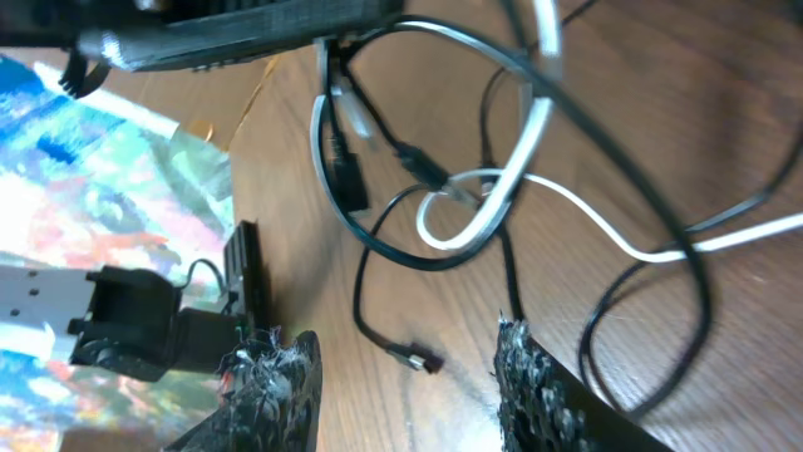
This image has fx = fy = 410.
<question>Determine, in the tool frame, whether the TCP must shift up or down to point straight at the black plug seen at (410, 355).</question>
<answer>down</answer>
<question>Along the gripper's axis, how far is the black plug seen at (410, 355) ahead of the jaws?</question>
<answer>5.2 inches</answer>
